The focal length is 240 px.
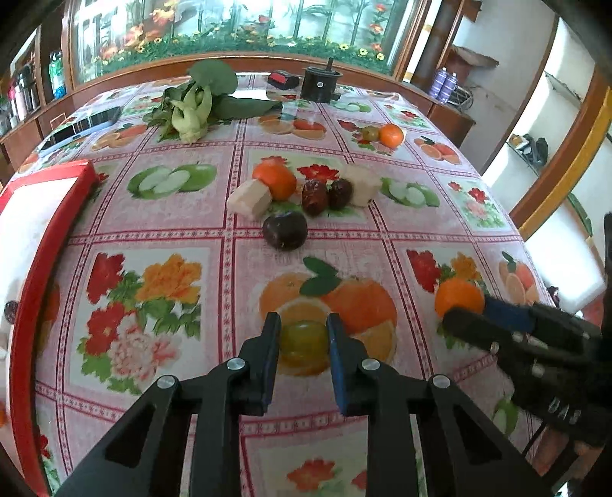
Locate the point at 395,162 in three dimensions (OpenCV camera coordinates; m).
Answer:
(0.118, -0.124, 0.270)

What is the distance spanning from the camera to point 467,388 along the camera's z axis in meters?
0.122

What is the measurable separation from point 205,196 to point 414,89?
1411 mm

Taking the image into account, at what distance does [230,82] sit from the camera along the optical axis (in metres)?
0.269

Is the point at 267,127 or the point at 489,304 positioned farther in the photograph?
the point at 267,127

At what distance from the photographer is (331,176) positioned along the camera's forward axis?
219mm

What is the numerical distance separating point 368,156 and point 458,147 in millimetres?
1499

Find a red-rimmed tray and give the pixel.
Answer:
(46, 214)

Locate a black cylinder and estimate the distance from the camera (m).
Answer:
[320,84], 0.322 m

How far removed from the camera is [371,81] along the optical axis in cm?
95.5

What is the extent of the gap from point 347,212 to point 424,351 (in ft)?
0.408

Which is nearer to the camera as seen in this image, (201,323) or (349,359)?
(349,359)

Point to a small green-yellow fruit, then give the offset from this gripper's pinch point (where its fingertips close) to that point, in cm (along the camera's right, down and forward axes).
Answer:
(304, 342), offset (0.1, 0.7, -1.7)

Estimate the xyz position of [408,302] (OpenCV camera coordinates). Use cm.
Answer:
(7.5, 3.2, 15.5)

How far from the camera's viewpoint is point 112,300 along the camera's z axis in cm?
11.2

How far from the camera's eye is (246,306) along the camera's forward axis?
0.133 meters

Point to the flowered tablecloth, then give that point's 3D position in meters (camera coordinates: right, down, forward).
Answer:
(153, 229), at (-0.110, -0.021, 0.147)

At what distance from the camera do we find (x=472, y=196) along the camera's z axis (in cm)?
26.2

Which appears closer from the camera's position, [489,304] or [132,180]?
[489,304]

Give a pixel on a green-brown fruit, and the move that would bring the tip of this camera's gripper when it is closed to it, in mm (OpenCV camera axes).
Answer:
[370,133], offset (89, -202, 143)

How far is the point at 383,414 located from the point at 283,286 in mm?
101

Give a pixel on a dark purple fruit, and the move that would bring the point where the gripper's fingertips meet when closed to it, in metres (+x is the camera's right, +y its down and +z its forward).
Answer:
(285,231), offset (-0.011, -0.051, 0.015)

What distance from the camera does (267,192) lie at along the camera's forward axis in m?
0.154
